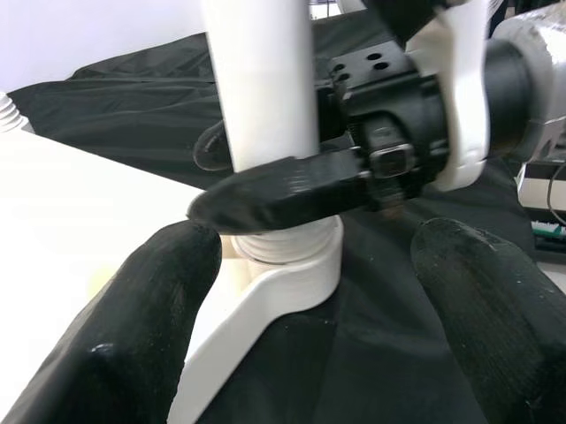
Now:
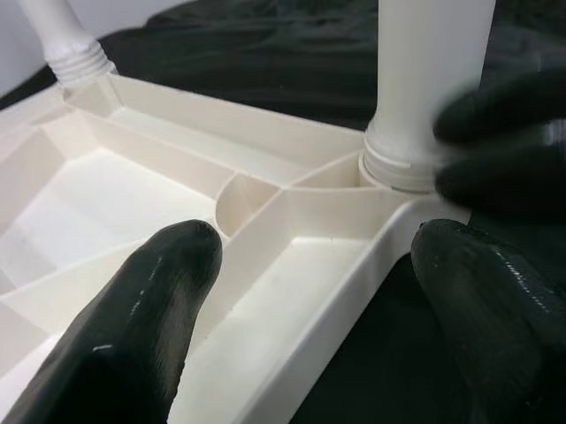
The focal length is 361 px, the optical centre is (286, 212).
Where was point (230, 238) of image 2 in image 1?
hidden
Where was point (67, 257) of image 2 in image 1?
out of view
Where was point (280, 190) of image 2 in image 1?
hidden
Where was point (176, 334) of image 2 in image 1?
on the gripper
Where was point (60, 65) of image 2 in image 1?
out of view
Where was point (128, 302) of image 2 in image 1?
on the gripper
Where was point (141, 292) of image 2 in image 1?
on the gripper
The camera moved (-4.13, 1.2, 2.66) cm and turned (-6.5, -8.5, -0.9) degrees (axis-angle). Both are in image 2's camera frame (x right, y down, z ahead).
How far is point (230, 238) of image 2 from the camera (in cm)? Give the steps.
In image 1: hidden, so can't triangulate
Estimated depth ≈ 16.0 cm
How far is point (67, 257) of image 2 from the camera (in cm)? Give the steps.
In image 1: out of view, so can't triangulate
Estimated depth ≈ 20.4 cm
